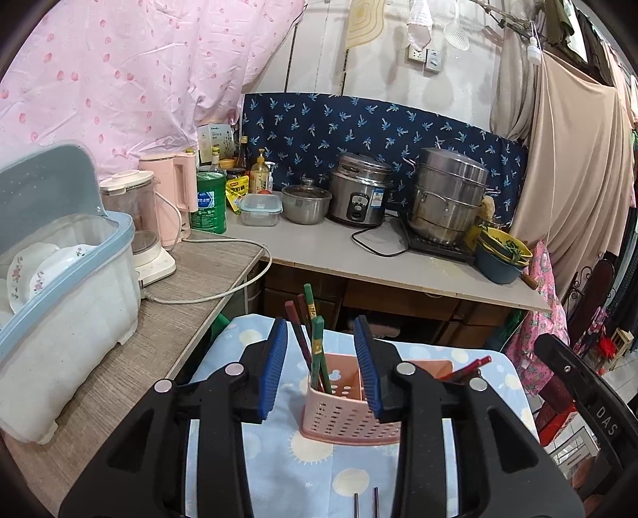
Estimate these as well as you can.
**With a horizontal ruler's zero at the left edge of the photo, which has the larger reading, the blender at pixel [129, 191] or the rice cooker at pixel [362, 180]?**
The rice cooker

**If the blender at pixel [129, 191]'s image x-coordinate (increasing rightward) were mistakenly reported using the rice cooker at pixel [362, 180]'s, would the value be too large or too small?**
Too large

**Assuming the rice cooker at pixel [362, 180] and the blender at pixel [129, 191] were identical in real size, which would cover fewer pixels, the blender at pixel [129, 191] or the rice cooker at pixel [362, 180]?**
The rice cooker

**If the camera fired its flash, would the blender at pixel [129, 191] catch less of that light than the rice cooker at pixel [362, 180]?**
No

